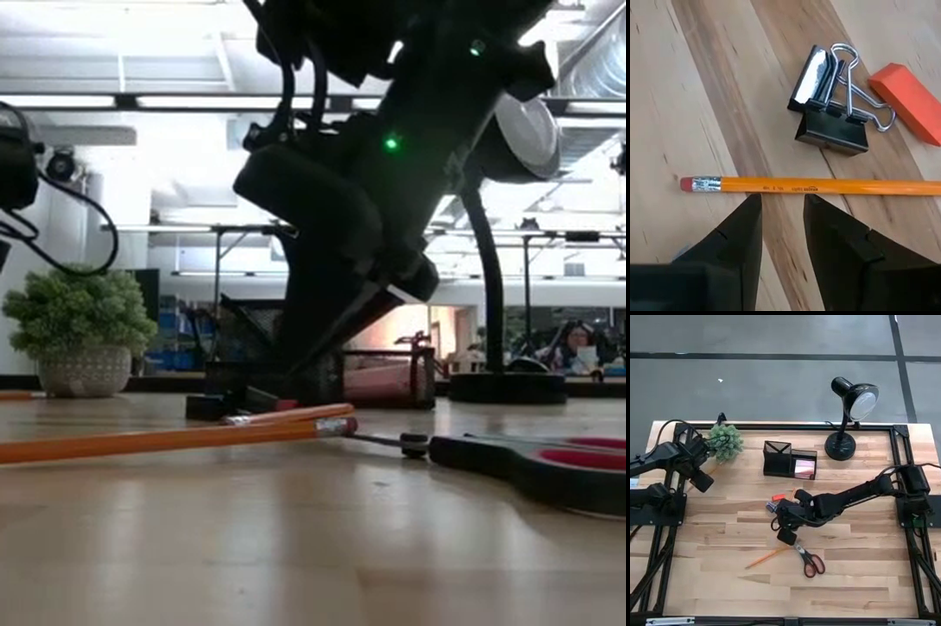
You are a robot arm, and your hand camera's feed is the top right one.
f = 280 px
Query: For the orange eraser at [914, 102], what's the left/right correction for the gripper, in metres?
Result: Right 0.069 metres
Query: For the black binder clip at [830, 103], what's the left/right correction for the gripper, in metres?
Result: Right 0.024 metres
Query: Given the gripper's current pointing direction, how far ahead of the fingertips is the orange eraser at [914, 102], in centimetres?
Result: 5.1 centimetres
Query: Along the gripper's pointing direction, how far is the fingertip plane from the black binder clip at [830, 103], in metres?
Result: 0.048 metres
